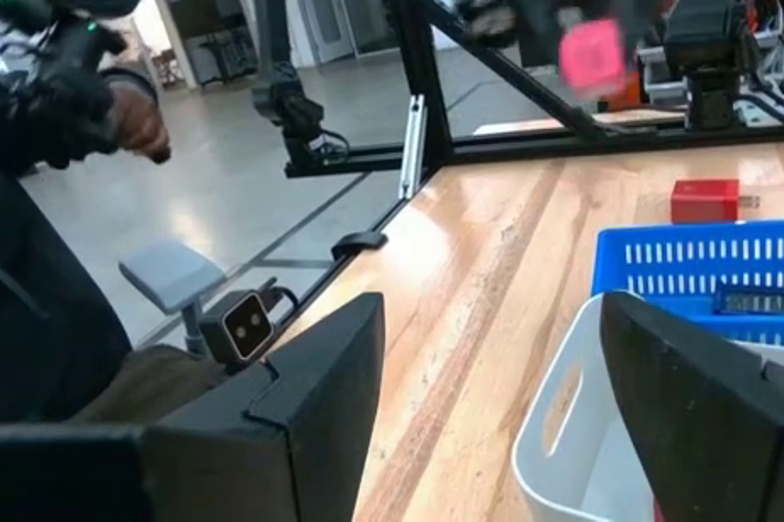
With the camera held level facing north, which way from centre lies the blue basket at 667,261, west or east?
[a] east
[b] west
=> a
Coming at the red charger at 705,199 from the side opposite the gripper: is that from the right or left in the image?
[a] right
[b] left
=> a
Quick one, camera's view: which side of the red charger is closer to the gripper, right or left?
[a] left
[b] right
=> a
